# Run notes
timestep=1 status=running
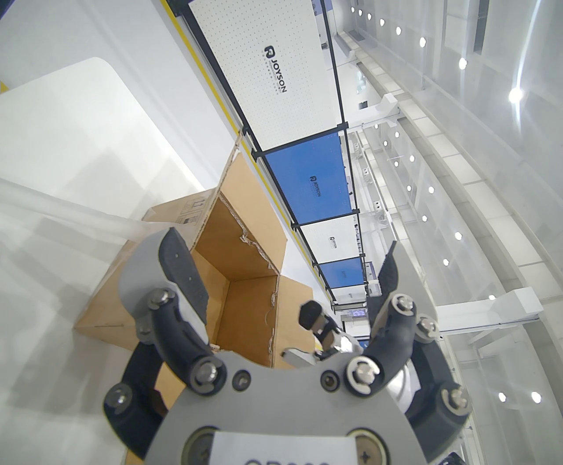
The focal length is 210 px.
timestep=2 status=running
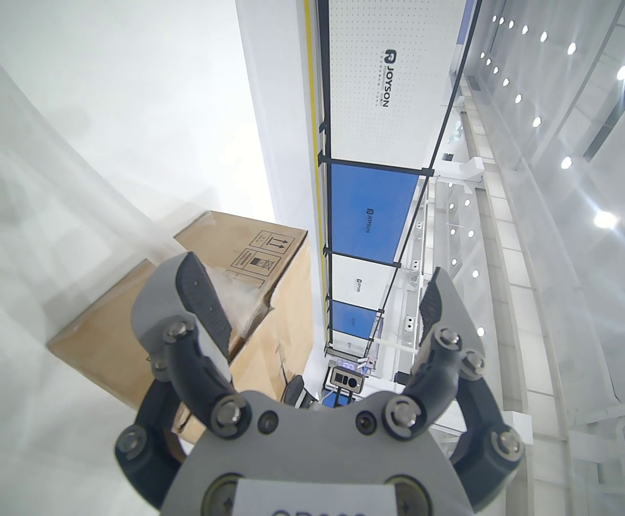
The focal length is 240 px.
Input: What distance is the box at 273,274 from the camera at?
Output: About 26 centimetres
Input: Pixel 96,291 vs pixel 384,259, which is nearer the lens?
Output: Pixel 96,291
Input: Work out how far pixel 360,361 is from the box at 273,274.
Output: About 661 centimetres
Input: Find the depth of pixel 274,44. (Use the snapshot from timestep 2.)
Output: About 135 centimetres
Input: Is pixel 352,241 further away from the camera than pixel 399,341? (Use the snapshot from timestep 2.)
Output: Nope
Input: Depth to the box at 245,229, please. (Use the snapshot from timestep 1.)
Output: About 44 centimetres
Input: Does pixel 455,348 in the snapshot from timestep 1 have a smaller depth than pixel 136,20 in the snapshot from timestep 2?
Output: Nope
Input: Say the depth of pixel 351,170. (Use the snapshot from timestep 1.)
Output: About 285 centimetres
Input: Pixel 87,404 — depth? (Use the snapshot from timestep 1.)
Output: About 25 centimetres
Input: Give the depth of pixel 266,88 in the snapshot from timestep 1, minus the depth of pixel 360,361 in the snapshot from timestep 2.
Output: -411 centimetres
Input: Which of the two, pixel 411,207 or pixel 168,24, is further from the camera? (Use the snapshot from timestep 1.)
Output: Pixel 411,207
